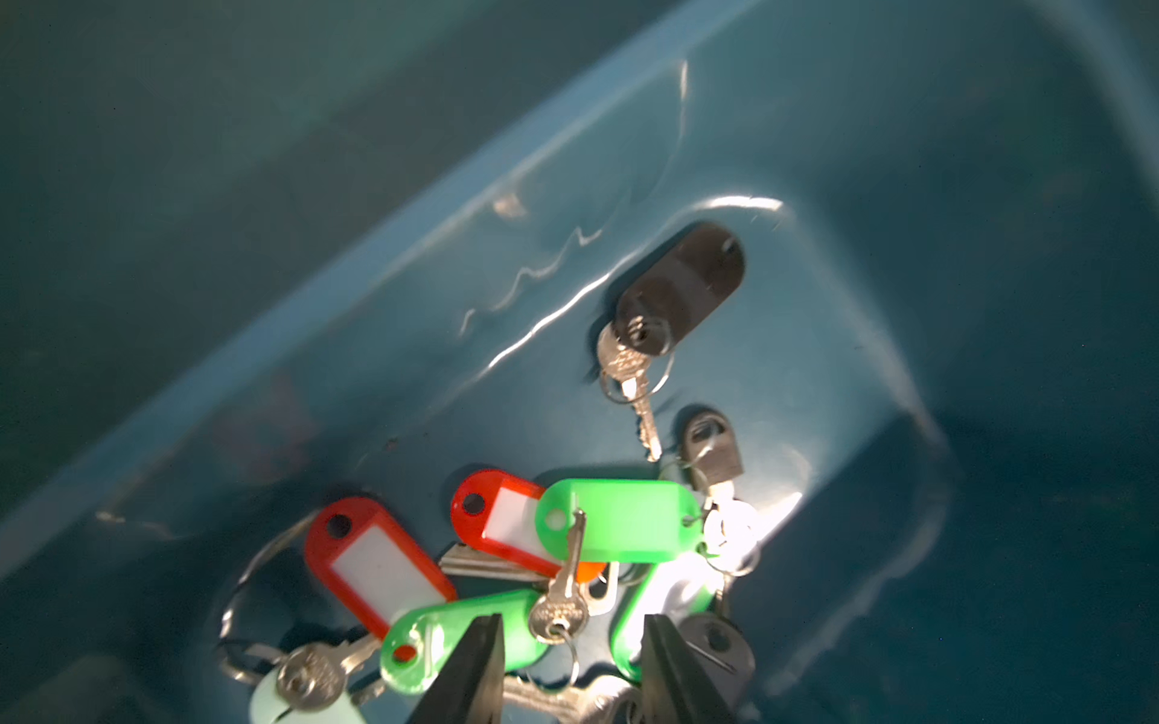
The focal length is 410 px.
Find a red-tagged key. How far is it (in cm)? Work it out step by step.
Pixel: (364, 556)
Edges: (321, 511), (412, 609)
Size in the image = sqrt((412 - 321)^2 + (609 - 511)^2) = 134 px
Real size: about 3.5 cm
Distance = focal length * real size / size in the image = 410 * 3.5 / 134 = 10.7 cm
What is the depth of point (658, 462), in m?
0.122
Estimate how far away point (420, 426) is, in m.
0.112
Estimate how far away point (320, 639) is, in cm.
11.4
